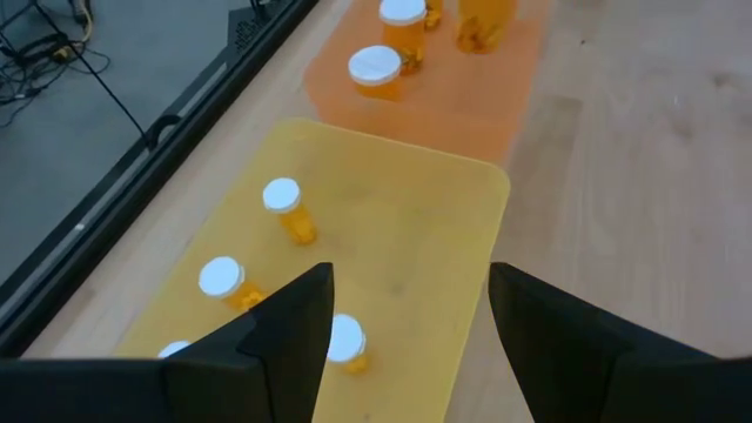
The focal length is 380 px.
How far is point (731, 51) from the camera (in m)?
0.384
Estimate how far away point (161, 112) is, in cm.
169.3
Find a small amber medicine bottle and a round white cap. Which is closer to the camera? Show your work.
Small amber medicine bottle: at (223, 283), depth ≈ 23.6 cm
Round white cap: at (374, 65), depth ≈ 32.3 cm
Compare the depths: 23.6 < 32.3
Closer: small amber medicine bottle
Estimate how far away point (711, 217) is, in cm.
29.3
